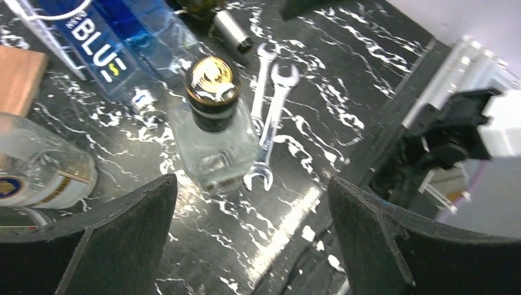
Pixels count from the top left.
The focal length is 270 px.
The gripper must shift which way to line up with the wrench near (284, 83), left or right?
Right, no doubt.
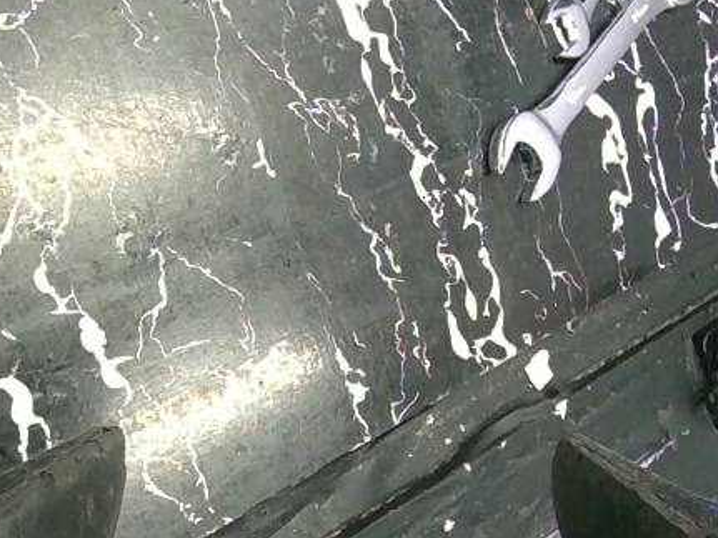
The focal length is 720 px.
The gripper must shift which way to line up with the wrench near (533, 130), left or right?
Right, no doubt.
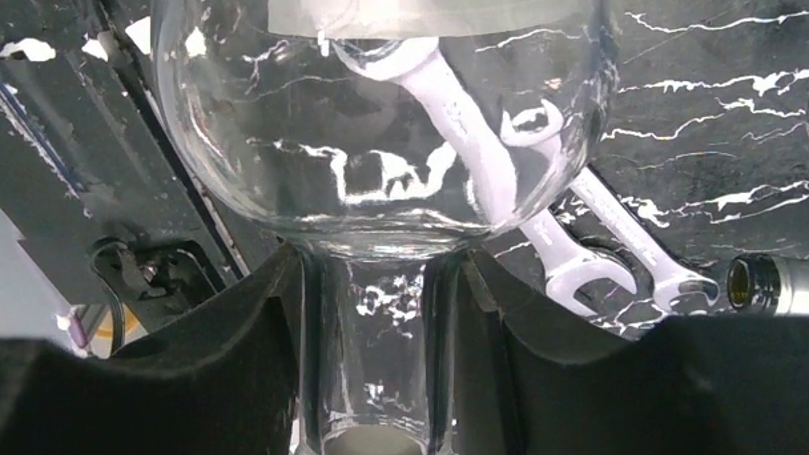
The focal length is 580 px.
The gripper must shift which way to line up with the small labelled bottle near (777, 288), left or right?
Right, no doubt.
